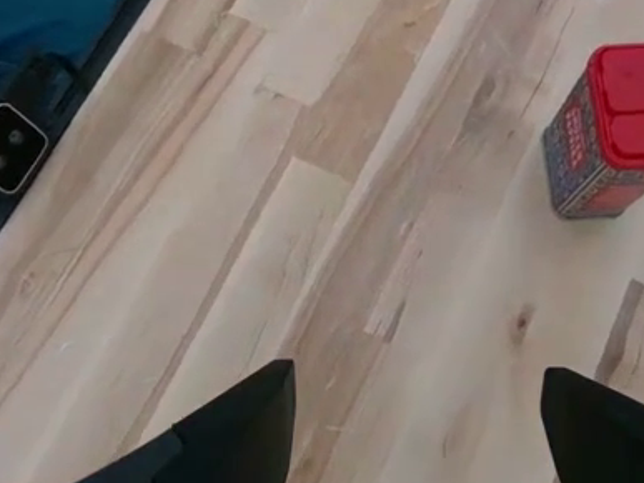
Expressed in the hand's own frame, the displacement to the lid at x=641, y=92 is five inches to the right, two inches up and seven inches forward.
